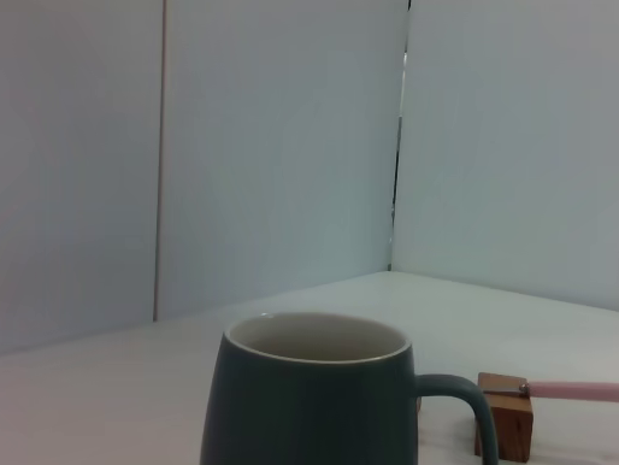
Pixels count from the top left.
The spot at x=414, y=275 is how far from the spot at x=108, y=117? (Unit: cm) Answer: Roughly 55 centimeters
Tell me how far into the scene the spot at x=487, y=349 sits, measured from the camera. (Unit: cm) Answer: Roughly 66 centimeters
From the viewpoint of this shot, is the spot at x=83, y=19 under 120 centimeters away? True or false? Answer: True
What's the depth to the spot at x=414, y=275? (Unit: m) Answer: Roughly 1.04 meters
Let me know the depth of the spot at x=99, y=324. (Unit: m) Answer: Roughly 0.64 meters
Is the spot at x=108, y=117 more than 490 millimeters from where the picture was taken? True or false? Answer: True
